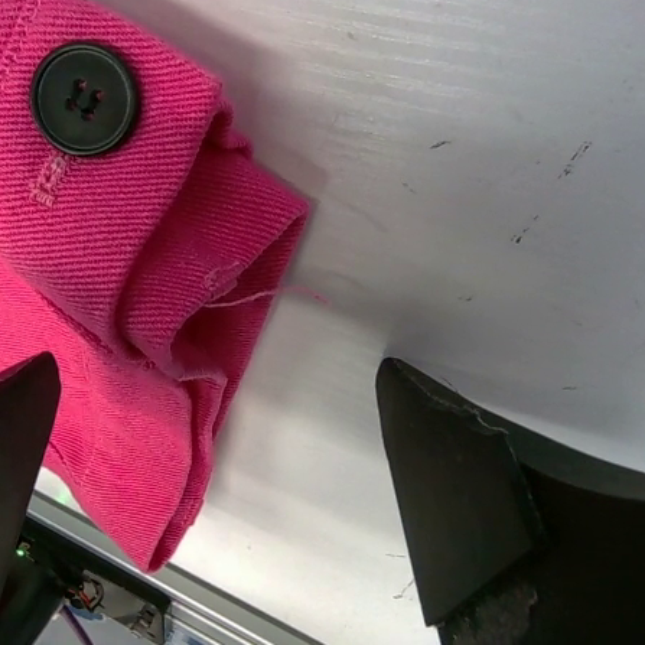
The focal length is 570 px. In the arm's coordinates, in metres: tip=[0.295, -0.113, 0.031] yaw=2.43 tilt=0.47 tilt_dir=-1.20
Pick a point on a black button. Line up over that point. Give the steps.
Black button: at (84, 97)
Where the gripper would land: (222, 360)
Error right in the picture ≈ -0.020 m
Error up in the picture ≈ 0.072 m
Picture right, in the arm's axes = (cos(yaw), sin(yaw)) = (cos(2.43), sin(2.43)) = (-0.757, 0.653)
Picture up, in the arm's axes = (-sin(yaw), cos(yaw)) = (-0.653, -0.757)
Move = error right * picture right + error up * picture up = -0.020 * (-0.757, 0.653) + 0.072 * (-0.653, -0.757) = (-0.032, -0.068) m
Goal = tip + move = (0.295, -0.113) + (-0.032, -0.068) = (0.263, -0.181) m
Distance to move = sqrt((-0.032)^2 + (-0.068)^2) = 0.075 m
Lined up already (within 0.02 m)? 0.075 >= 0.02, so no
